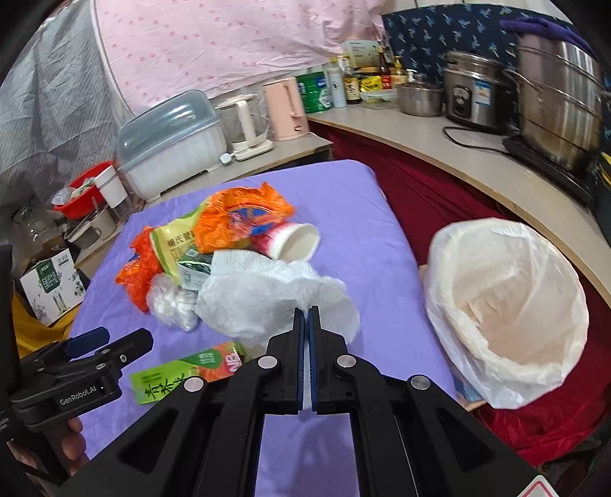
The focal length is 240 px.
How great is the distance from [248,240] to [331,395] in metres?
0.242

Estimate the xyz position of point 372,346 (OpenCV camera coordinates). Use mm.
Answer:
(68, 93, 227)

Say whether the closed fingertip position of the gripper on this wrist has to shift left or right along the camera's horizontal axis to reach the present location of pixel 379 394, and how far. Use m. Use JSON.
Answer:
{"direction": "right", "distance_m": 0.021}

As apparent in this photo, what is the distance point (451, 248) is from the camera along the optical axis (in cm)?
25.9

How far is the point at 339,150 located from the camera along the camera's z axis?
0.879 metres

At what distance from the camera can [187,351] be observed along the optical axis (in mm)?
251

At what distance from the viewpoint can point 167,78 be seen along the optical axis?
0.601m

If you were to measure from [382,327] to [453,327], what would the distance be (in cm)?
7.9

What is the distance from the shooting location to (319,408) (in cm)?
6.5

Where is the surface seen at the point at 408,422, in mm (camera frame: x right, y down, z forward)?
(32, 52, 56)

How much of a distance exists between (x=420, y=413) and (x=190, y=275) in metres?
0.274

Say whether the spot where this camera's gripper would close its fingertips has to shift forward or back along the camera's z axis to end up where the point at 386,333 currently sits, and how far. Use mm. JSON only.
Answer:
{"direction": "forward", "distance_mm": 106}

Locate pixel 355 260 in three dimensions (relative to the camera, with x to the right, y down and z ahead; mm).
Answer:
(65, 5, 314)

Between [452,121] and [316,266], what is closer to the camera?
[316,266]

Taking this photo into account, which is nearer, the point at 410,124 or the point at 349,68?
the point at 410,124

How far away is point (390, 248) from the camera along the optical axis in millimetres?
318

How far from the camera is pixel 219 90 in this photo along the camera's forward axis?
73.8 centimetres

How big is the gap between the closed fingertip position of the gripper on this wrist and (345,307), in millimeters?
30

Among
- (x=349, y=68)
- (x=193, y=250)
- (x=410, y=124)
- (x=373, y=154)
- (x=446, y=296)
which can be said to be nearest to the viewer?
(x=446, y=296)

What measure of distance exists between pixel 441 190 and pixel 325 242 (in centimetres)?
36.2

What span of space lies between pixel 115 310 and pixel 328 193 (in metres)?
0.462

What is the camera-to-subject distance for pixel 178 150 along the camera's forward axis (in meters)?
0.634

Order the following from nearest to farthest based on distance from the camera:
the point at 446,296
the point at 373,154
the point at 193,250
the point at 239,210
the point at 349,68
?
the point at 446,296, the point at 193,250, the point at 239,210, the point at 373,154, the point at 349,68

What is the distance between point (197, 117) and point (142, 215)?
37.9 cm

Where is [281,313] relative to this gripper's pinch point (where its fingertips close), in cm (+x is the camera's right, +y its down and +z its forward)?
(-1.6, -0.4, 0.6)

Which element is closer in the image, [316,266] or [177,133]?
[316,266]

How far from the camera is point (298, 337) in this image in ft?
0.321
